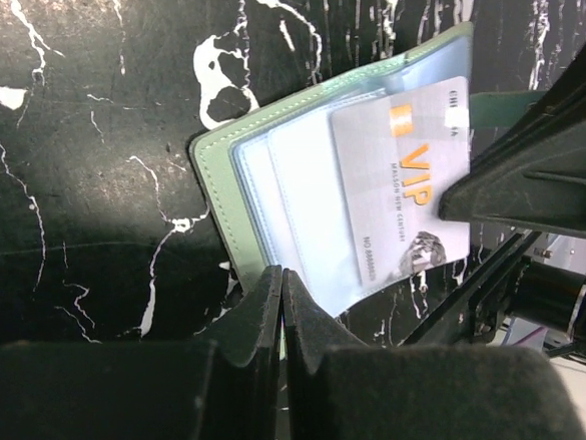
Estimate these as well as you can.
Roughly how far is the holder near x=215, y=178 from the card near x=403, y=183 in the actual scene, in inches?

3.1 inches

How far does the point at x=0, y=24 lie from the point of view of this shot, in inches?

3.4 inches

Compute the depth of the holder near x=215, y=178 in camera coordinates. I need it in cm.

13.2 centimetres

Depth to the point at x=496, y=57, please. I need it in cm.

27.0 centimetres

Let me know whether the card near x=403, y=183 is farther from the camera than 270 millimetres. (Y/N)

N

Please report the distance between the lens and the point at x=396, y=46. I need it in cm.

19.0 centimetres

